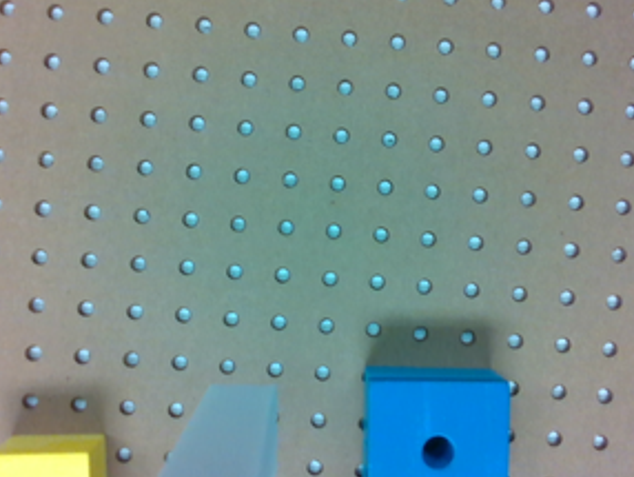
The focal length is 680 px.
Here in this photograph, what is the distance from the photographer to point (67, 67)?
35.3cm

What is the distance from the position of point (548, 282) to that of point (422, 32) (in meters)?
0.149

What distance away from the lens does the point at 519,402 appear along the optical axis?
0.369m

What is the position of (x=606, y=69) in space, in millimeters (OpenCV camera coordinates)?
(153, -89, 363)

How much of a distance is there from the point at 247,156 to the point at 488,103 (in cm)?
13.1

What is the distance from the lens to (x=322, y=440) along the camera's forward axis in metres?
0.367

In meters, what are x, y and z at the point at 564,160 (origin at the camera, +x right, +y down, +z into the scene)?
(0.131, -0.041, 0.364)

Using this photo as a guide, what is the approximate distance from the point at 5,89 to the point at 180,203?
0.107 metres

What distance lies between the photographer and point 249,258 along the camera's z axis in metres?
0.360

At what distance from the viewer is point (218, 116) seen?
35.6cm

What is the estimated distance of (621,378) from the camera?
0.371 meters

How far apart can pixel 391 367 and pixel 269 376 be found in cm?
6.5

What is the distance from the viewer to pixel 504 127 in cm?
36.2

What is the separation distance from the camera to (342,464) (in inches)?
14.48

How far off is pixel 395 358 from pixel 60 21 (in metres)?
0.249

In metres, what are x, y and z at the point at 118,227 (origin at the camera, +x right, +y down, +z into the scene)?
(-0.104, -0.006, 0.358)

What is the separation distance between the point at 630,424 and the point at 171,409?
246 millimetres

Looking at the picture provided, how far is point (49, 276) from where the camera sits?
1.174 feet
